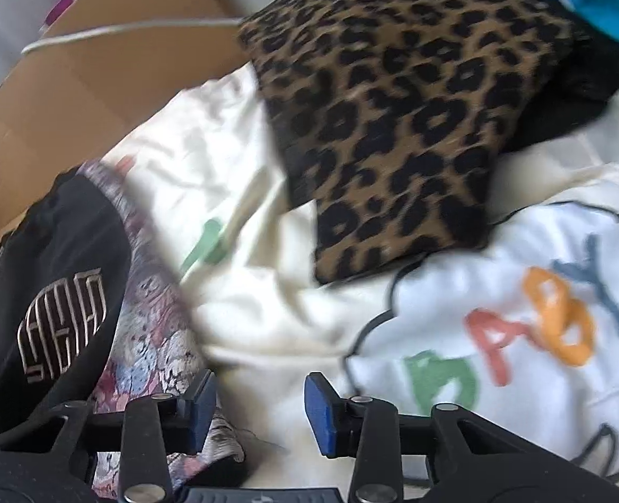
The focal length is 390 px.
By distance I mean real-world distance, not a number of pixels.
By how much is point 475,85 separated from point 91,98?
0.514 meters

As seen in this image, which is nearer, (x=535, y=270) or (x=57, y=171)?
(x=535, y=270)

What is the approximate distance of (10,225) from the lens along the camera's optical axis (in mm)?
668

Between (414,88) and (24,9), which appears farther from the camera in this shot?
(24,9)

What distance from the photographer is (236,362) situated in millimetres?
197

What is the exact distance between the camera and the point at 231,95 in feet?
1.280

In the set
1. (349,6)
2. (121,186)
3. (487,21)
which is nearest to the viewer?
(487,21)

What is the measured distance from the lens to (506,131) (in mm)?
176

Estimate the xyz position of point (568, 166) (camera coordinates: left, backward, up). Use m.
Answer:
(-0.140, -0.176, 0.048)

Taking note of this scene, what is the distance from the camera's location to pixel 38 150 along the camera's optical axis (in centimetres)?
55.2

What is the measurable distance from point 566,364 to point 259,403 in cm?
14.1

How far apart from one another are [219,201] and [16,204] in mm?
660

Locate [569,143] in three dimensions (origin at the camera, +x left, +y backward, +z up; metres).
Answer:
(-0.146, -0.179, 0.062)

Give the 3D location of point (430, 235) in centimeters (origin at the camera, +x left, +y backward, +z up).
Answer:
(-5.3, -16.8, 0.8)

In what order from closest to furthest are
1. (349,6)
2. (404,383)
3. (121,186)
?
(404,383) → (349,6) → (121,186)

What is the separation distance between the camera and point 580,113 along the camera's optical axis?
0.176 meters

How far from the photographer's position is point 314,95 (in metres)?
0.213

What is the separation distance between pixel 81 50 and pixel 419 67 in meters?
0.449

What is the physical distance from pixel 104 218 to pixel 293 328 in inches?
9.47

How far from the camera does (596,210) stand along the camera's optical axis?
157 millimetres

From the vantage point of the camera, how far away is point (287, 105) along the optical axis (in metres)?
0.215

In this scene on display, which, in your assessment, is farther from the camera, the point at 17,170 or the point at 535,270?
the point at 17,170

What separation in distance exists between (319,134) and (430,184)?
74mm
